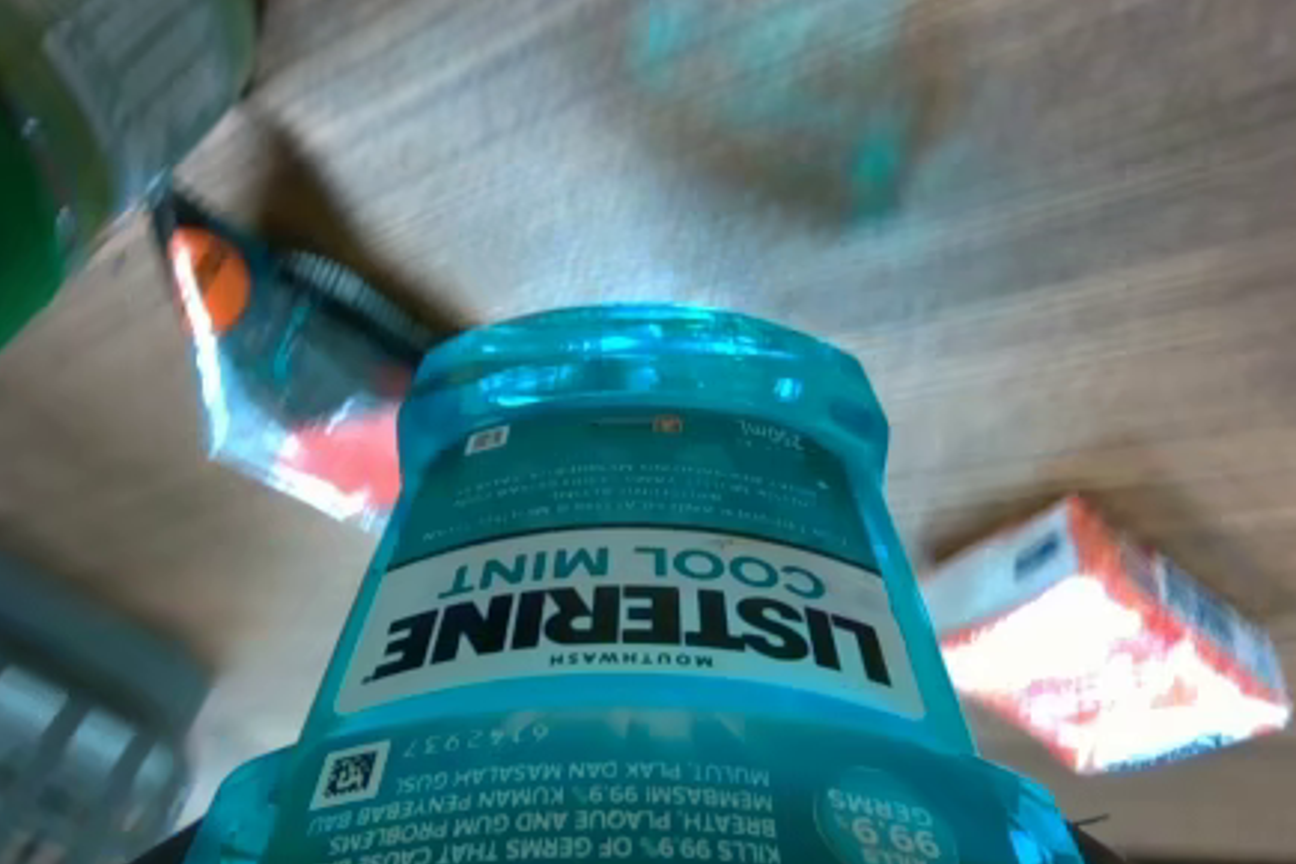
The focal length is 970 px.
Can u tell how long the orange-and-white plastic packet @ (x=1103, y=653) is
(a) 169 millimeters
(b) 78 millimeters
b
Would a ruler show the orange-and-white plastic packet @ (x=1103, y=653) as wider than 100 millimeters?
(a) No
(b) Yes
a
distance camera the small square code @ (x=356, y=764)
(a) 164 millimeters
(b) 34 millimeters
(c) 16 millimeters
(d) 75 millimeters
d
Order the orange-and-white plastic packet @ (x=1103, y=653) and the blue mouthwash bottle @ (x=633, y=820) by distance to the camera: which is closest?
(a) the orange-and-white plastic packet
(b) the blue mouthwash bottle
b
